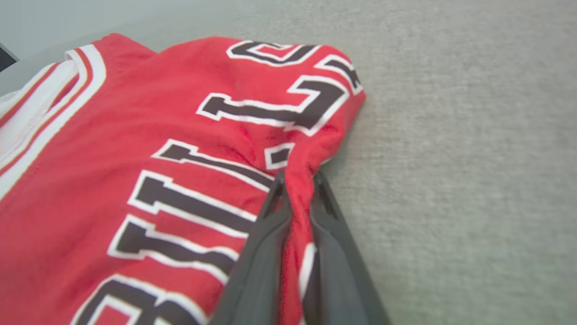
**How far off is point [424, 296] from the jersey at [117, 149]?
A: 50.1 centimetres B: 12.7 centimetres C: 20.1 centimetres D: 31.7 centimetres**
B

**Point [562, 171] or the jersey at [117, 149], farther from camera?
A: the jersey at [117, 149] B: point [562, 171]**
A

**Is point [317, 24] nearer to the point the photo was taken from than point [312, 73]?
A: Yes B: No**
B

